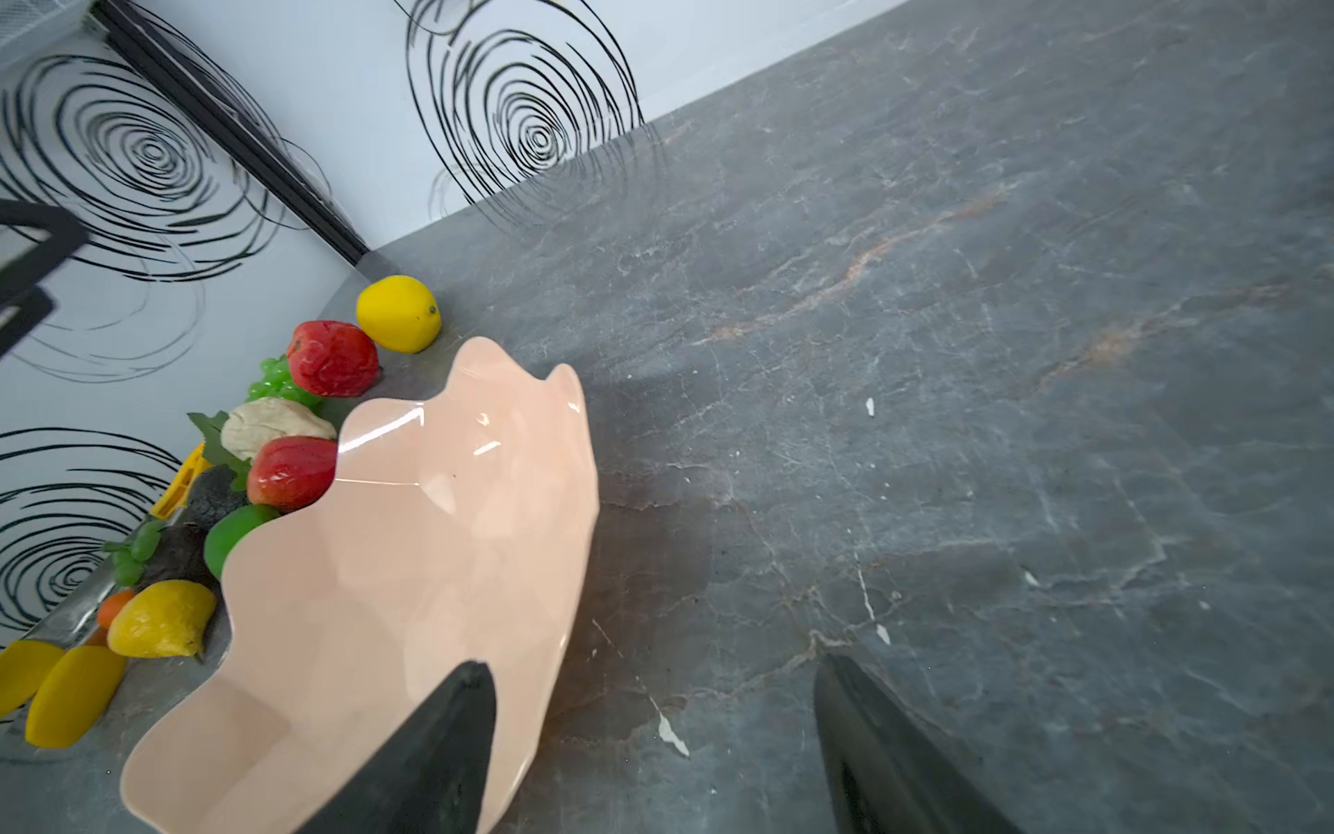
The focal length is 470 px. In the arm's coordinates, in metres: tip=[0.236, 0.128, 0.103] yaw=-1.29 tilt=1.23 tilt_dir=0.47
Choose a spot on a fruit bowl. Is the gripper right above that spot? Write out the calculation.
Fruit bowl: pixel (424, 571)
Going straight down, the gripper lands at: (777, 747)
Error right in the image ≈ -0.189 m
Error up in the image ≈ 0.091 m
Image right, in the arm's axes = (cos(yaw), sin(yaw)) = (cos(-1.29), sin(-1.29)) = (0.277, -0.961)
Image up, in the arm's axes = (-sin(yaw), cos(yaw)) = (0.961, 0.277)
Move = error right · image right + error up · image up = -0.189 · (0.277, -0.961) + 0.091 · (0.961, 0.277) = (0.035, 0.207) m
Goal = tip + move = (0.236, 0.128) + (0.035, 0.207) = (0.271, 0.335) m
Length of the move = √(0.035² + 0.207²) = 0.210 m
Lined up (within 0.02 m)? 0.210 ≥ 0.02, so no
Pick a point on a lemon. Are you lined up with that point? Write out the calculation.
Lemon: pixel (396, 305)
Going straight down, the gripper lands at: (777, 747)
Error right in the image ≈ -0.282 m
Error up in the image ≈ 0.334 m
Image right, in the arm's axes = (cos(yaw), sin(yaw)) = (cos(-1.29), sin(-1.29)) = (0.277, -0.961)
Image up, in the arm's axes = (-sin(yaw), cos(yaw)) = (0.961, 0.277)
Move = error right · image right + error up · image up = -0.282 · (0.277, -0.961) + 0.334 · (0.961, 0.277) = (0.243, 0.364) m
Goal = tip + move = (0.236, 0.128) + (0.243, 0.364) = (0.479, 0.492) m
Length of the move = √(0.243² + 0.364²) = 0.438 m
Lined up (within 0.02 m)? 0.438 ≥ 0.02, so no
